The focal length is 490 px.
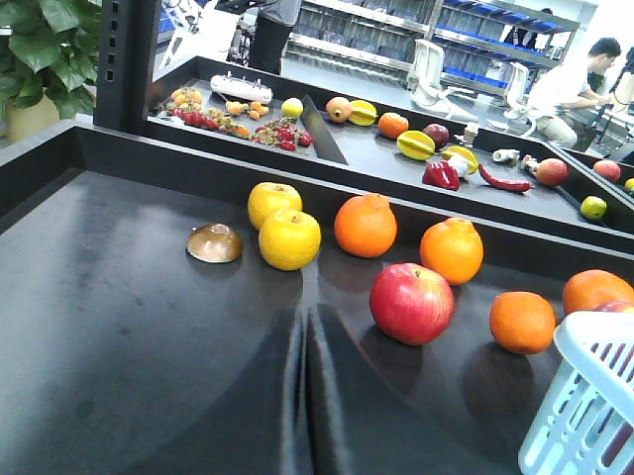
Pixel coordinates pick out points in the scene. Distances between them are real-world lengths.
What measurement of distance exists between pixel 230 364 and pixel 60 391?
0.146m

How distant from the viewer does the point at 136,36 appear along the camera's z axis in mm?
754

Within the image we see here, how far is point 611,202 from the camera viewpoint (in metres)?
1.283

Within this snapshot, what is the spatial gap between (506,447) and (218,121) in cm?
91.2

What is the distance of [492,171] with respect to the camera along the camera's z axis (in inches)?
57.52

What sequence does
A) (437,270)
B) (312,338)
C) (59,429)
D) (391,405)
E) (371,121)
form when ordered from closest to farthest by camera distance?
(391,405) → (312,338) → (59,429) → (437,270) → (371,121)

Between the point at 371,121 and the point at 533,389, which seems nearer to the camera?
the point at 533,389

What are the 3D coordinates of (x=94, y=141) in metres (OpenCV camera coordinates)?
(-0.316, -0.119, 0.765)

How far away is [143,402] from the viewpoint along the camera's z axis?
1.361ft

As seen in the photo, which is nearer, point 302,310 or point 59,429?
point 59,429

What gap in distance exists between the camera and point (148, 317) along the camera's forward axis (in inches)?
20.08

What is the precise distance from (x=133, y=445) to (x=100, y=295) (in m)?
0.194

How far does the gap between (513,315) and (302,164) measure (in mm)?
452

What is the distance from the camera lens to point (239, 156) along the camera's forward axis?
88.9cm

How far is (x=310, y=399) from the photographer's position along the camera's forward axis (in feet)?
0.362

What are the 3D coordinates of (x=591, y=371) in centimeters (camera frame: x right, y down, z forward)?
(21.3, 11.2, 36.1)

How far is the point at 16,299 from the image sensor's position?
0.487 m

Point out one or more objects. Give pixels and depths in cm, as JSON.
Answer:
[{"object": "table", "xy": [120, 328], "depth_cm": 48.7}]
